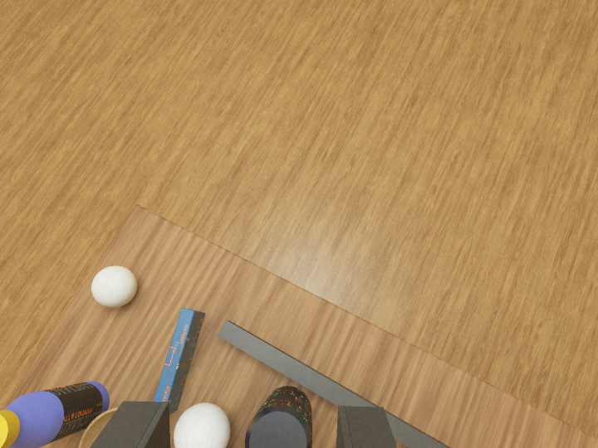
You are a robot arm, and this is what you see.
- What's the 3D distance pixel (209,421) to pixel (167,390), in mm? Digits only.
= 55
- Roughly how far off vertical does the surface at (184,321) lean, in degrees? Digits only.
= 90
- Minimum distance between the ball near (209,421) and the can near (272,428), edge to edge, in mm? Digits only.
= 33
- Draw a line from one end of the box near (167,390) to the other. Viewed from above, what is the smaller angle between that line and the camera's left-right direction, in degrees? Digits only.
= 77
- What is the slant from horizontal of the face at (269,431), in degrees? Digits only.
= 0
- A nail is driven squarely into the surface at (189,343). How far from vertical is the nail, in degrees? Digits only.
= 90
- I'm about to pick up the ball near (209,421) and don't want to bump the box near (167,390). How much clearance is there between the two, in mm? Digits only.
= 12
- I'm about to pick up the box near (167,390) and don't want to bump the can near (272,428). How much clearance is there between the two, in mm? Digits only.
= 94
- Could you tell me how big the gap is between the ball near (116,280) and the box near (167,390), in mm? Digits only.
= 68
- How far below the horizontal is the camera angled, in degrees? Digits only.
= 74
